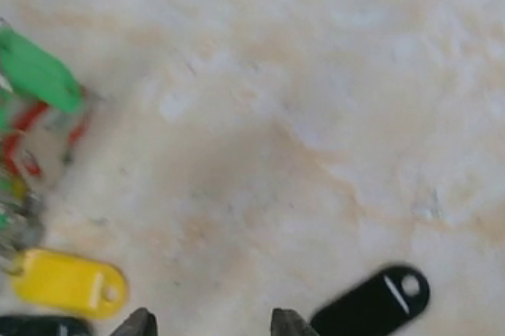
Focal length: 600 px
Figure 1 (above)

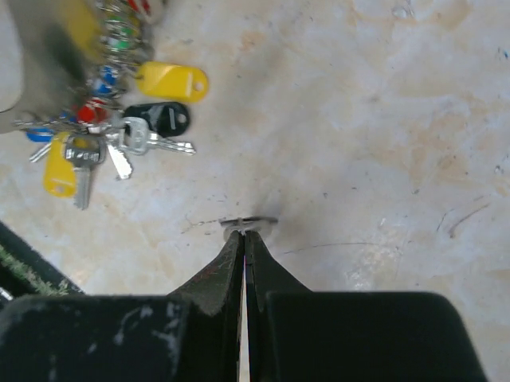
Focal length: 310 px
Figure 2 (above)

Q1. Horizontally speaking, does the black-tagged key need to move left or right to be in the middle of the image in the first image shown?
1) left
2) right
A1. 1)

